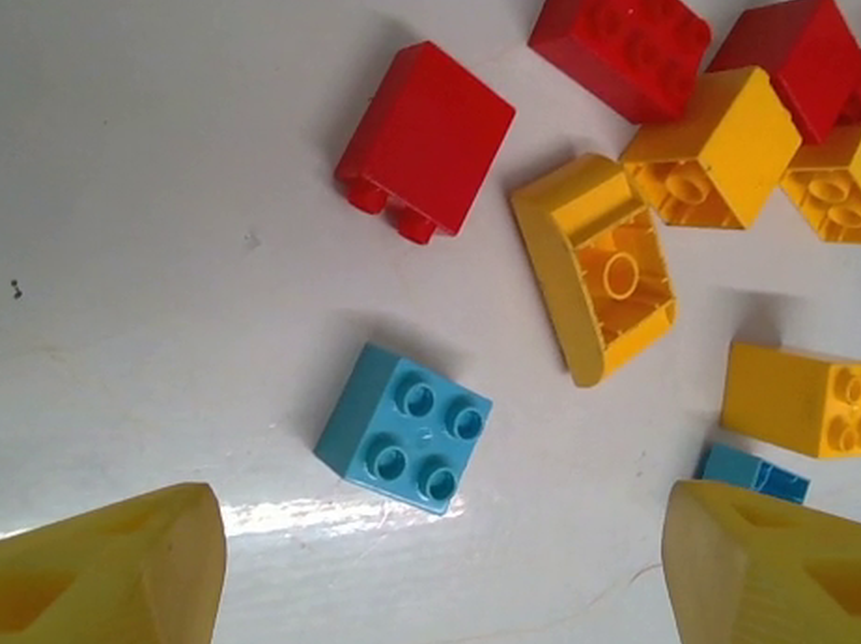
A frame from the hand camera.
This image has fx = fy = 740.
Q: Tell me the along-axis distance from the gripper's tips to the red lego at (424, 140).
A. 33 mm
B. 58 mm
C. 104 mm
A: C. 104 mm
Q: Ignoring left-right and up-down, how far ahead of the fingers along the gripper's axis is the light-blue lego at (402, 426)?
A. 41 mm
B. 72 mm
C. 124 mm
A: B. 72 mm
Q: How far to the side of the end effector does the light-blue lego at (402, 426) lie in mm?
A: 9 mm left
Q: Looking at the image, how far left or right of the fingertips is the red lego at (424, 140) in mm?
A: 4 mm left
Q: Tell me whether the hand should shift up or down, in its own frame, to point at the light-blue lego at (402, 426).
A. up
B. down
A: B. down
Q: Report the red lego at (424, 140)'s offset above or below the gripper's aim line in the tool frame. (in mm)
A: 18 mm up
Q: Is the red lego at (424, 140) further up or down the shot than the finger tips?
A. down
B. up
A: B. up
